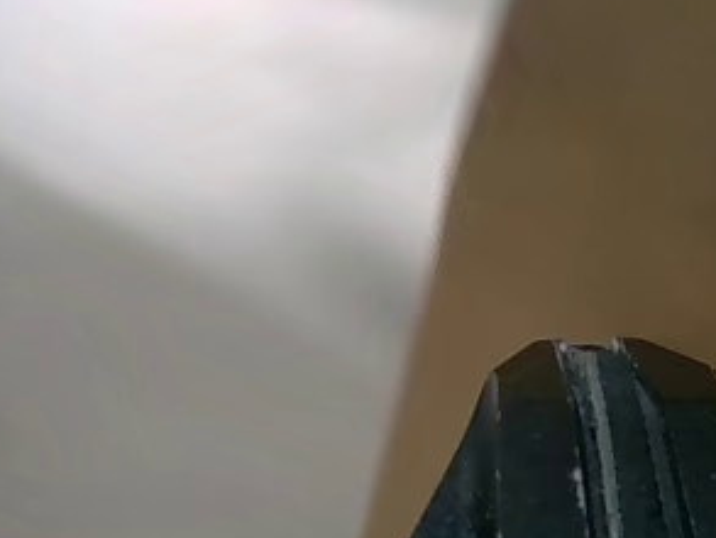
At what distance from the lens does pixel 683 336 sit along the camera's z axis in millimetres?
86

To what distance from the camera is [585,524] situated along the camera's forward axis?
62 millimetres

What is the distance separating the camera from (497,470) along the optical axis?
0.07m

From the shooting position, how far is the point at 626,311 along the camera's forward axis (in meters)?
0.09

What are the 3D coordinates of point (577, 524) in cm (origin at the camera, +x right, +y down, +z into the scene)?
(1.4, 1.7, 6.2)

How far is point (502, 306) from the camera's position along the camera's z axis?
9.9 cm

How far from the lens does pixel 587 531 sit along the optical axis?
0.06 meters

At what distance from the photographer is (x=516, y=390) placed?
2.93 inches

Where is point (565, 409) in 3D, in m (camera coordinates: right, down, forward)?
(0.016, 0.011, 0.072)

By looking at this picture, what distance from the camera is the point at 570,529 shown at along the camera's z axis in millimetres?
62

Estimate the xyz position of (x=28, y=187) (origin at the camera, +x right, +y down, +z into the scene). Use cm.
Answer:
(-7.3, -1.8, 22.8)

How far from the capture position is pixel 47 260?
215mm
